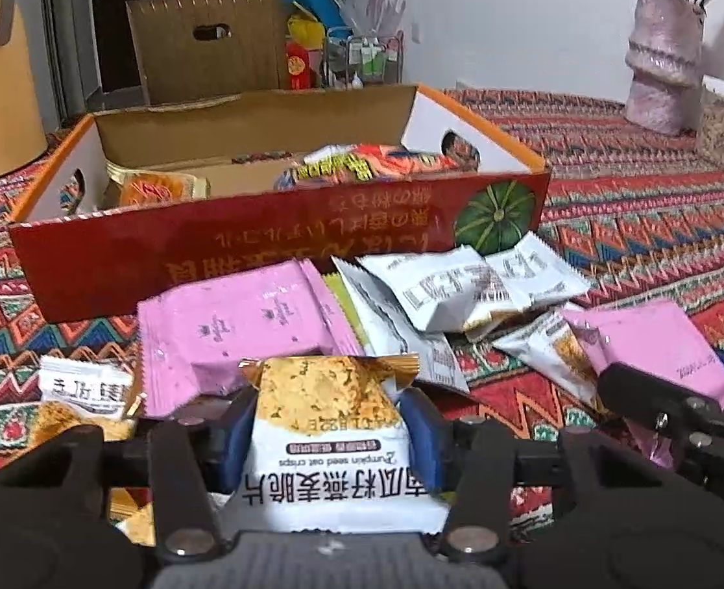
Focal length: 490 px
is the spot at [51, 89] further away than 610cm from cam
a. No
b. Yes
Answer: a
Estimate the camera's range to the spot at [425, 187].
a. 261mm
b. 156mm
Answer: a
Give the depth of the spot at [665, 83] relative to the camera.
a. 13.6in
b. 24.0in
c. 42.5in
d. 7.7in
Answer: b
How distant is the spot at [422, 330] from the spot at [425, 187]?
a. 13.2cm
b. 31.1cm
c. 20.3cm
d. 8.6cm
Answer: d
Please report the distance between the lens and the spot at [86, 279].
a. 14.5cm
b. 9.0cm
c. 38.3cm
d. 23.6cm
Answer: d
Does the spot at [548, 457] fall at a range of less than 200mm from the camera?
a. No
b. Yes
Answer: b
